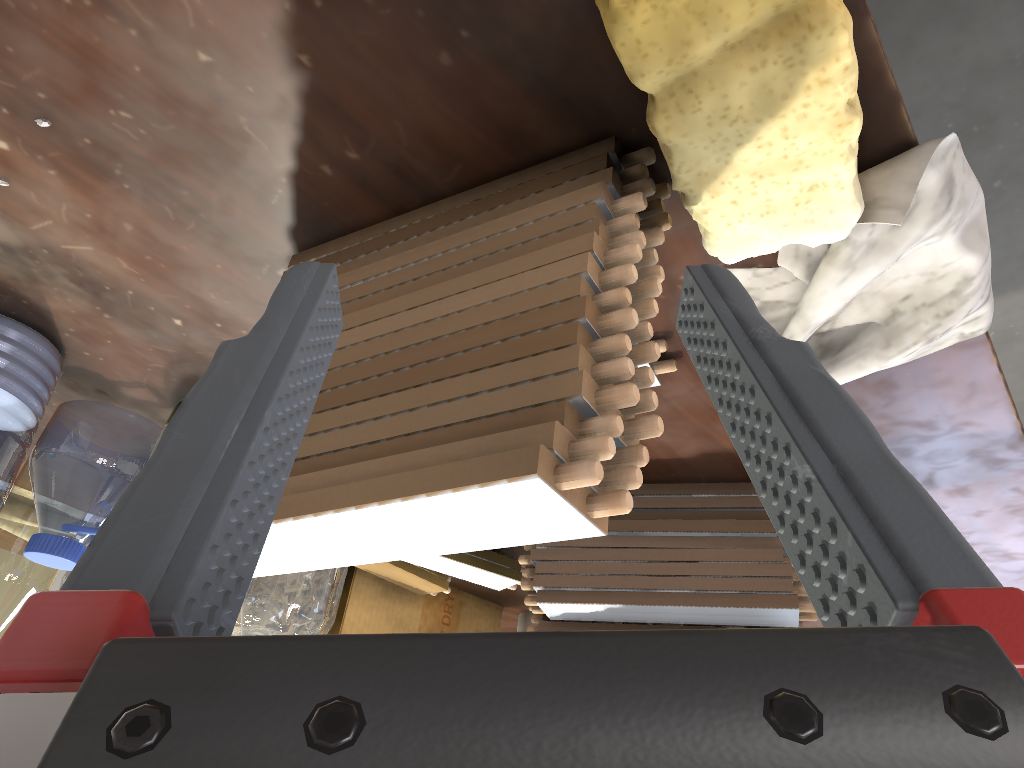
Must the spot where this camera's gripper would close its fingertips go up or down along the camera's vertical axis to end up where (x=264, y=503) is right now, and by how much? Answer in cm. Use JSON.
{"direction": "down", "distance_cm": 4.0}

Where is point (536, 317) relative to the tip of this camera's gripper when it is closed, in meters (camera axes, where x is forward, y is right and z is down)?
(0.100, 0.009, -0.004)

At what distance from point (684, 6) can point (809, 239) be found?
0.119 m

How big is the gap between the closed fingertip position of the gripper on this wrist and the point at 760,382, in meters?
0.067

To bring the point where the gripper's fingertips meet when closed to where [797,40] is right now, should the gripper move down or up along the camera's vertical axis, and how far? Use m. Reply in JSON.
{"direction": "up", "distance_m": 0.093}

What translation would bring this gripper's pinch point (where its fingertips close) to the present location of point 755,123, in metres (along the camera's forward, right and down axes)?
(0.090, 0.090, -0.075)

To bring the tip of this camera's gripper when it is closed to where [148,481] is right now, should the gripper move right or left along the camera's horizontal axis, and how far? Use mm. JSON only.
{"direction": "left", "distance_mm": 49}

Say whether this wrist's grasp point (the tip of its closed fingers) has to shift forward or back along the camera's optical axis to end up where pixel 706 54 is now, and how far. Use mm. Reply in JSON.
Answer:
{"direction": "forward", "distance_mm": 74}

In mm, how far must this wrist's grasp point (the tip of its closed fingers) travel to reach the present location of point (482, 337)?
112

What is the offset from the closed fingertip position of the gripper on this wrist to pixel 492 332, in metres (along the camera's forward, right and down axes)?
(0.109, -0.008, 0.001)

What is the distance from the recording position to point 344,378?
0.314m

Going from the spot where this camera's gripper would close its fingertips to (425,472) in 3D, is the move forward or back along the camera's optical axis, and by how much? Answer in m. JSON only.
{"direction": "forward", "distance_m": 0.070}

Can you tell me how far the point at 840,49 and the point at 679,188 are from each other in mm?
74

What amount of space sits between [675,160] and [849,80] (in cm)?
6.5

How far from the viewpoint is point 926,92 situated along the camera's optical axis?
109.3 centimetres

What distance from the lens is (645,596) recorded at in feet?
1.835

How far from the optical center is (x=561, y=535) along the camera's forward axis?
24.4cm

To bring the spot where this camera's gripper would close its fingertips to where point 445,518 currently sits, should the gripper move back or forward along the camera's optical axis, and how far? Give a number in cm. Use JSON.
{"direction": "forward", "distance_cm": 7.7}

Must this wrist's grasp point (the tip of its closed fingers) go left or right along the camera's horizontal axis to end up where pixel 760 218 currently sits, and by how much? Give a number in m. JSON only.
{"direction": "right", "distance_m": 0.105}

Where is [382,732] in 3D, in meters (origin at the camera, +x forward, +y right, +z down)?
(0.055, -0.010, 0.027)
